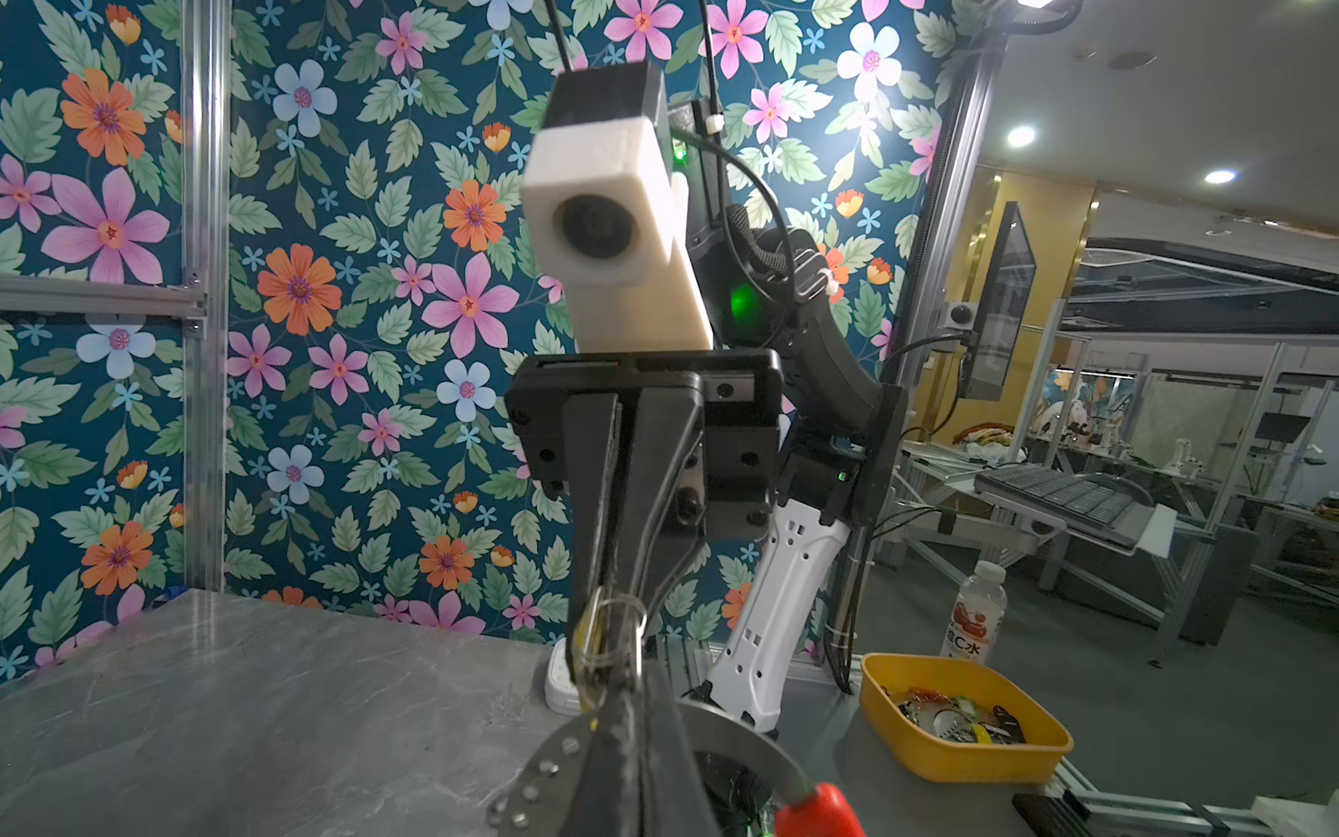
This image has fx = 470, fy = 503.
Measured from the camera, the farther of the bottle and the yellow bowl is the bottle.
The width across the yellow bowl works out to 26cm.
